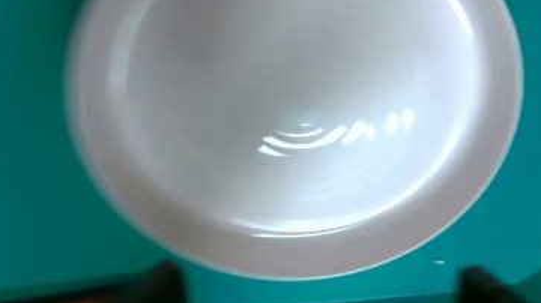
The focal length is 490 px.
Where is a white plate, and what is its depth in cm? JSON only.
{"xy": [296, 65], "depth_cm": 21.1}
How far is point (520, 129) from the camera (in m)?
0.240
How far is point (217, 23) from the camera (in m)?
0.199
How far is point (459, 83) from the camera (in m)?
0.219
